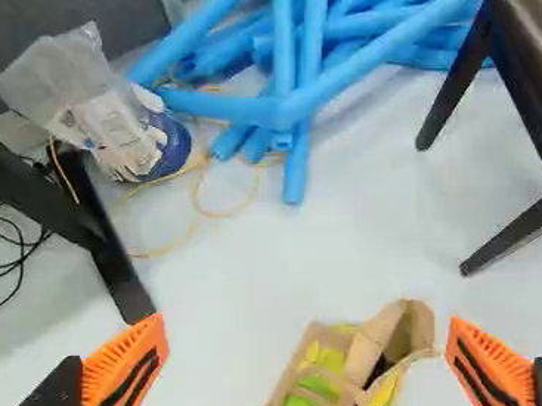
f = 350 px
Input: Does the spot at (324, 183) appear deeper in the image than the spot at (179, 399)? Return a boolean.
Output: True
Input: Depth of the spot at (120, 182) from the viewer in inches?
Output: 40.4 inches.
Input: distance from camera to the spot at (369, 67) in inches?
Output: 34.7 inches.
